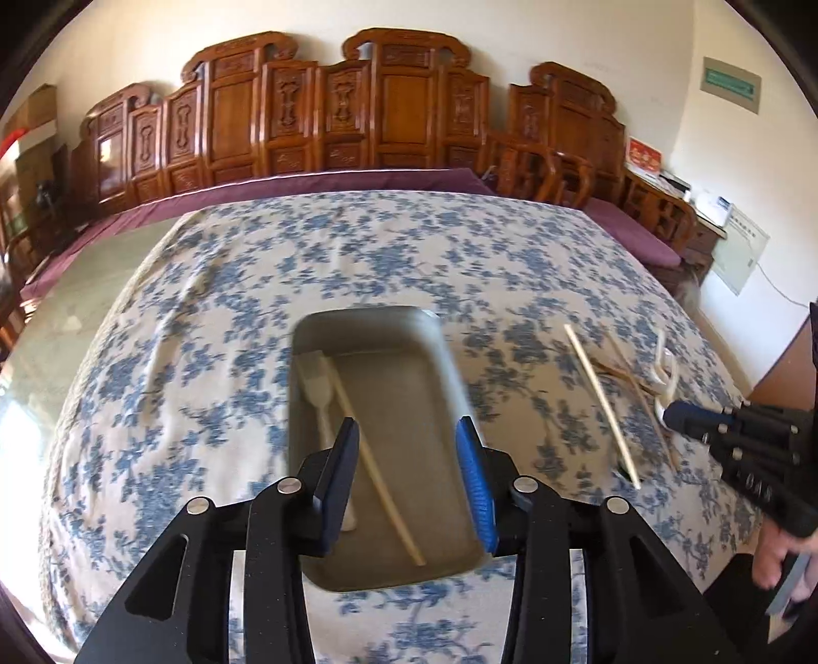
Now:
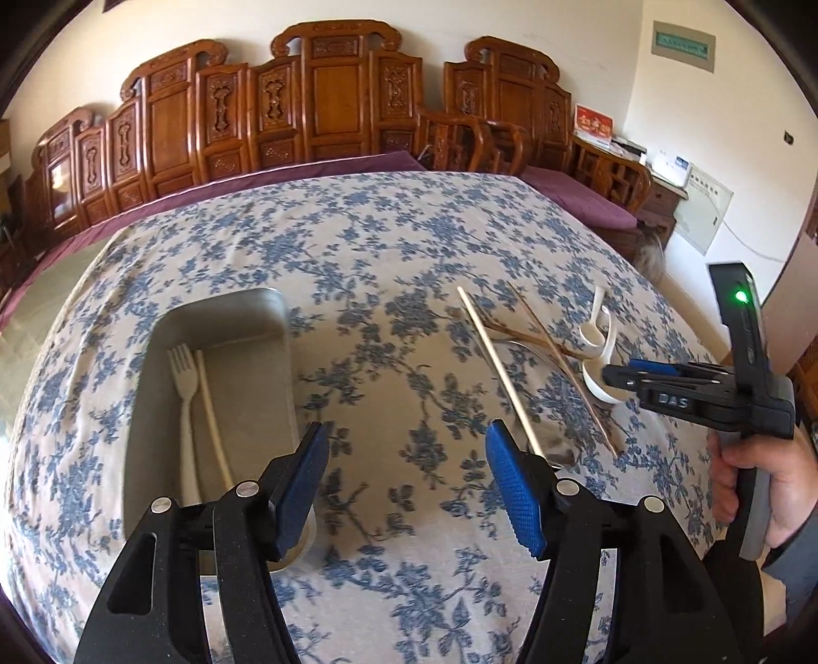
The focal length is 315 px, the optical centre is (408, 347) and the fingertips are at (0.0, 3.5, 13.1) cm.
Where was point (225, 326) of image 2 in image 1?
[362, 337]
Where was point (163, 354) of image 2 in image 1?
[298, 359]
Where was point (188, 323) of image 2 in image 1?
[325, 330]
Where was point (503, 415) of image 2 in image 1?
[601, 436]
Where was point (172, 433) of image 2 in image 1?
[306, 440]
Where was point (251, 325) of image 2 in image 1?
[390, 339]
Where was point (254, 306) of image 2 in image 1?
[399, 323]
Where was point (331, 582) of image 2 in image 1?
[481, 577]
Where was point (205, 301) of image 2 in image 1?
[348, 311]
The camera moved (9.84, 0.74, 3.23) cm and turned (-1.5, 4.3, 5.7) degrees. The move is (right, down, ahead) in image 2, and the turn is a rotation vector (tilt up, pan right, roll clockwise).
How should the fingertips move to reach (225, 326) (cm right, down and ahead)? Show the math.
In image 1: (362, 337)
Lens distortion: too large to triangulate
Depth ≈ 24.5 cm
Right of the camera ≈ -16.2 cm
Down from the camera ≈ -1.9 cm
From the fingertips = (right, down, depth) - fingertips = (-16.2, -1.9, 24.5) - (0.0, 3.5, 13.1) = (-16.2, -5.4, 11.4) cm
Is that point where the fingertips would close? no
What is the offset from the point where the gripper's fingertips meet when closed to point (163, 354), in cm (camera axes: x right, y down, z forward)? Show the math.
In image 1: (298, 359)
Lens distortion: too large to triangulate
Depth ≈ 20.5 cm
Right of the camera ≈ -20.5 cm
Down from the camera ≈ 0.5 cm
From the fingertips = (right, down, depth) - fingertips = (-20.5, 0.5, 20.5) - (0.0, 3.5, 13.1) = (-20.5, -3.0, 7.4) cm
Is that point where the fingertips would close? no
